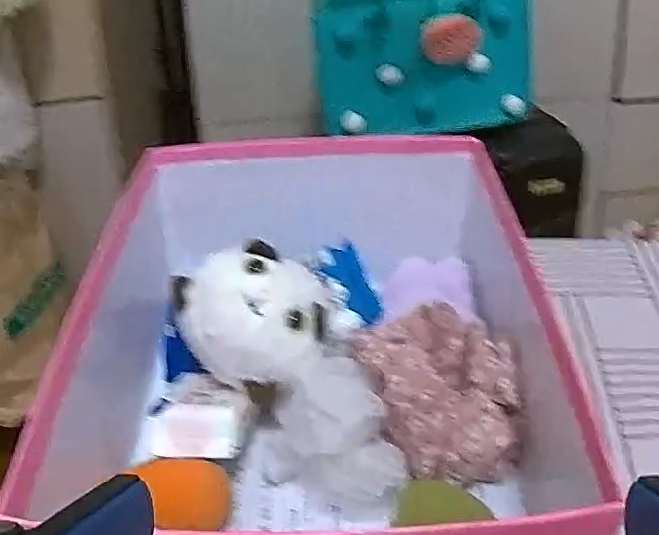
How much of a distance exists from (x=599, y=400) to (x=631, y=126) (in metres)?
0.948

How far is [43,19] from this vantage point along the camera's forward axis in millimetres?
1110

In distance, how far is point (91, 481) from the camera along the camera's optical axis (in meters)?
0.293

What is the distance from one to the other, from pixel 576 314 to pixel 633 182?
91.3 cm

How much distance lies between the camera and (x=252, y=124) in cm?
113.4

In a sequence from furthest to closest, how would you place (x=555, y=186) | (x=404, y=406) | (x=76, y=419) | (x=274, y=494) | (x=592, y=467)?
(x=555, y=186)
(x=274, y=494)
(x=404, y=406)
(x=76, y=419)
(x=592, y=467)

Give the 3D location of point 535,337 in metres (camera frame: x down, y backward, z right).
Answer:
(0.030, -0.310, 0.089)

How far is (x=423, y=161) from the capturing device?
438 millimetres

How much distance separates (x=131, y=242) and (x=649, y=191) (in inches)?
44.68

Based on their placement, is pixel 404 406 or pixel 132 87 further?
pixel 132 87

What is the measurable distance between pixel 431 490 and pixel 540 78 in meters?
0.972

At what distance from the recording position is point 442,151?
0.435 m

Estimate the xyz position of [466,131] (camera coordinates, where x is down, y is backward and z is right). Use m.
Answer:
(-0.192, -1.011, 0.189)

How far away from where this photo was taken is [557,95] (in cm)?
116.3

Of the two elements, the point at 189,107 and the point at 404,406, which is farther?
the point at 189,107

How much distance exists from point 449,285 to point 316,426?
151mm

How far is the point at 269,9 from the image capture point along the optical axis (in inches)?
40.94

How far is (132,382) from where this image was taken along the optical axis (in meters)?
0.371

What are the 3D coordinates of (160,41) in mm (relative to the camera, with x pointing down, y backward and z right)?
(-421, -1308, -317)

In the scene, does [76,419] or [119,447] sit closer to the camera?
[76,419]

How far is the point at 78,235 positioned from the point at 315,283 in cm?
108.4

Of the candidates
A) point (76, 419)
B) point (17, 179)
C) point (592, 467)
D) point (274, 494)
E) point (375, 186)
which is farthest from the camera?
point (17, 179)

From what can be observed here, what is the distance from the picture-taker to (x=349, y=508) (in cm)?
33.4
